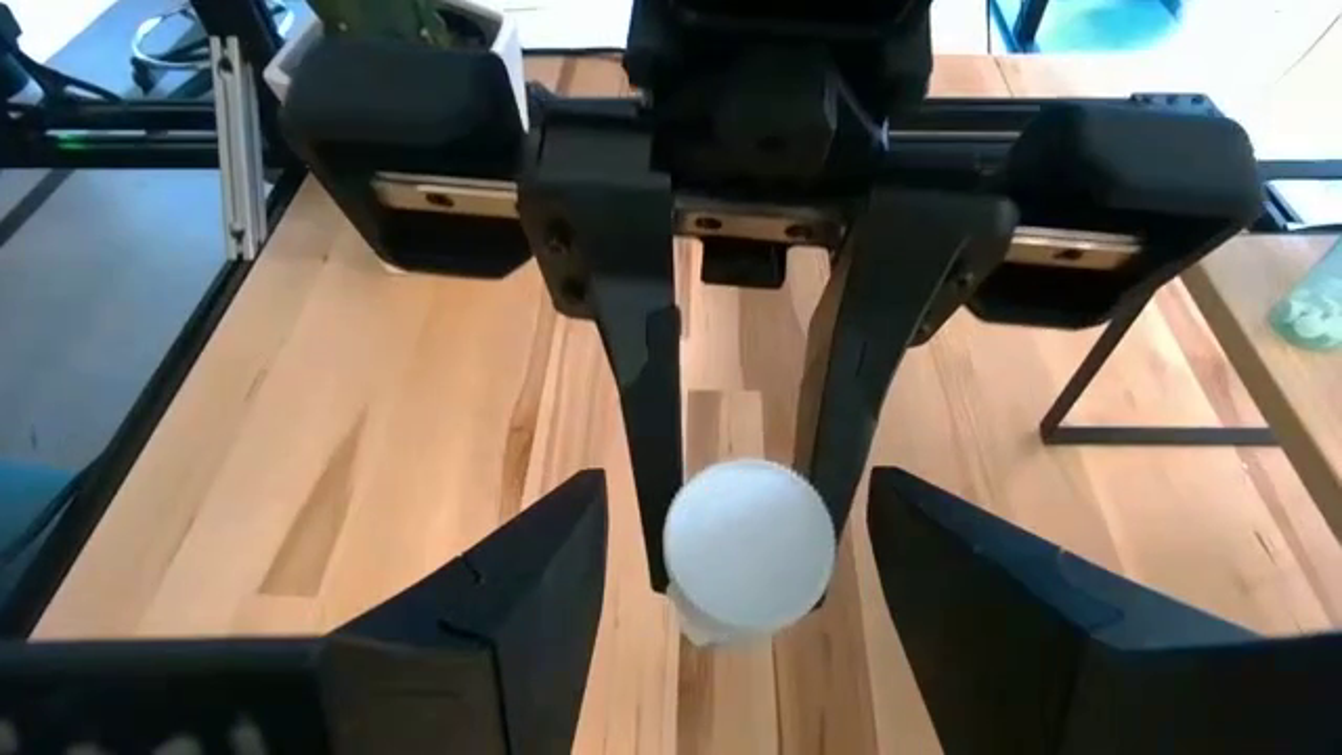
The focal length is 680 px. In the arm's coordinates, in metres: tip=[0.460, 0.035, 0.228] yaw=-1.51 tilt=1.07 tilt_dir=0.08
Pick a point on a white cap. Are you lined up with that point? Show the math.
White cap: at (747, 533)
Going straight down, the gripper lands at: (751, 494)
Gap right in the image ≈ -0.001 m
Gap up in the image ≈ -0.007 m
Image right, in the arm's axes = (cos(yaw), sin(yaw)) = (cos(-1.51), sin(-1.51)) = (0.061, -0.998)
Image up, in the arm's axes = (-sin(yaw), cos(yaw)) = (0.998, 0.061)
Move = gap right × image right + gap up × image up = -0.001 × (0.061, -0.998) + (-0.007) × (0.998, 0.061) = (-0.007, 0.001) m
Goal = tip + move = (0.460, 0.035) + (-0.007, 0.001) = (0.453, 0.036) m
Length of the move = √((-0.007)² + 0.001²) = 0.007 m
Lined up (within 0.02 m)? 0.007 < 0.02, so yes
